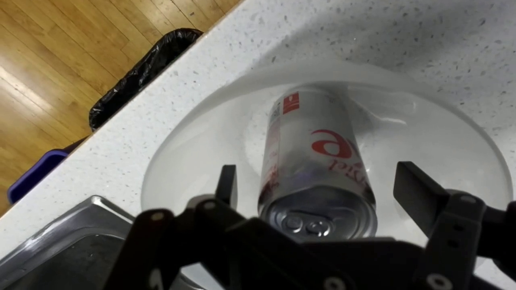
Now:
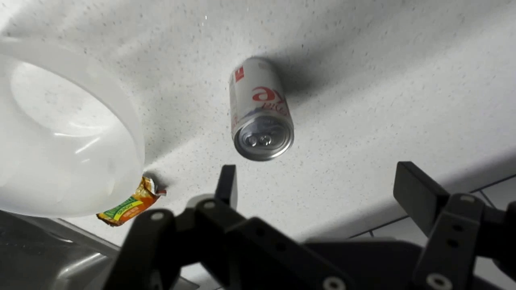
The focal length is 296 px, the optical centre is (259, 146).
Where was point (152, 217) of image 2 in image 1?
on the gripper
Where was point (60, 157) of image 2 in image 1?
hidden
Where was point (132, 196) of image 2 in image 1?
hidden
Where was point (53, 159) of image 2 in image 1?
hidden
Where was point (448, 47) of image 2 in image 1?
out of view
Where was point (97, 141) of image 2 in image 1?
hidden
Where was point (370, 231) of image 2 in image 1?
out of view
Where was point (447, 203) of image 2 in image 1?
on the gripper
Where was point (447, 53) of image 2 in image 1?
out of view
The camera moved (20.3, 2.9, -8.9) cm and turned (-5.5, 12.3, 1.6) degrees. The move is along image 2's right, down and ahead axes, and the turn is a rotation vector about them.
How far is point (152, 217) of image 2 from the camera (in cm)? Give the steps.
In image 1: it moves with the camera, so can't triangulate
Depth: about 10.7 cm
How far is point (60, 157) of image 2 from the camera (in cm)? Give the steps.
In image 1: hidden, so can't triangulate
Depth: about 36.2 cm
